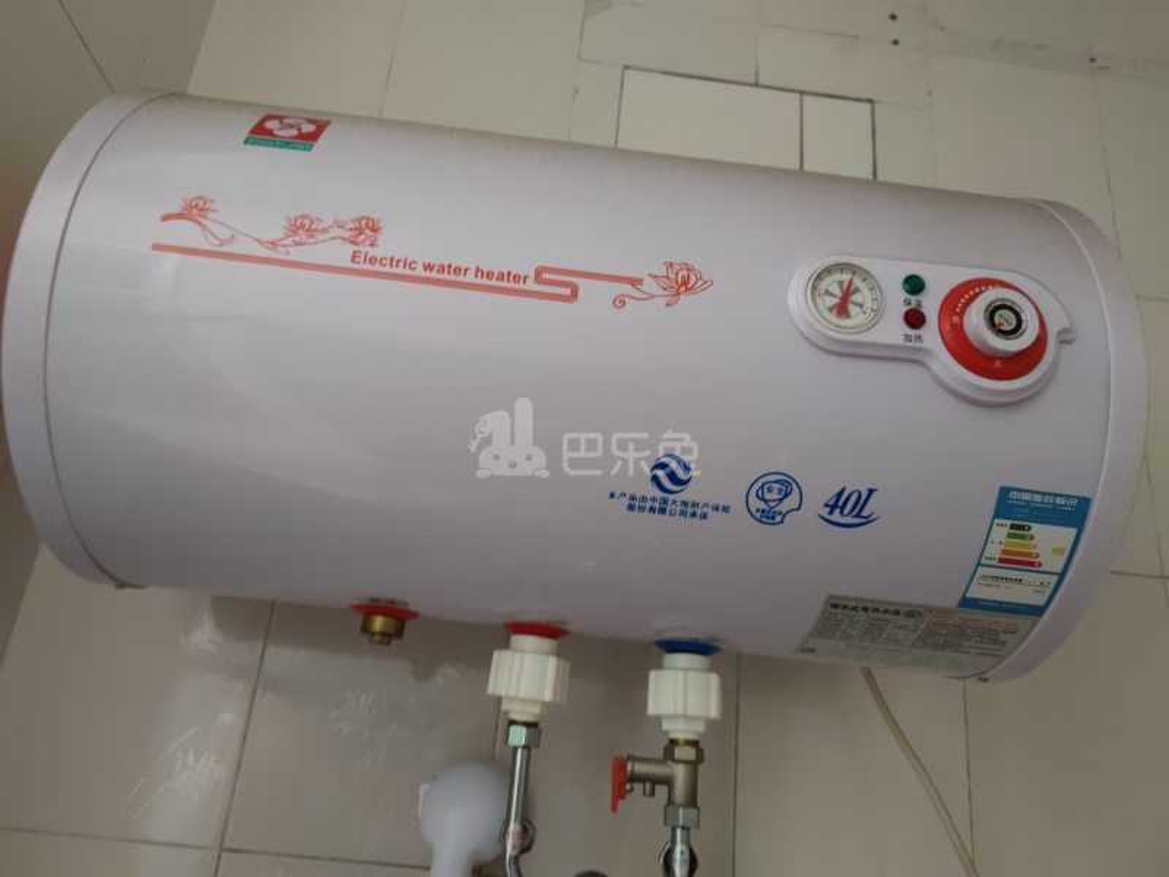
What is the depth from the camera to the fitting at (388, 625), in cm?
54.7
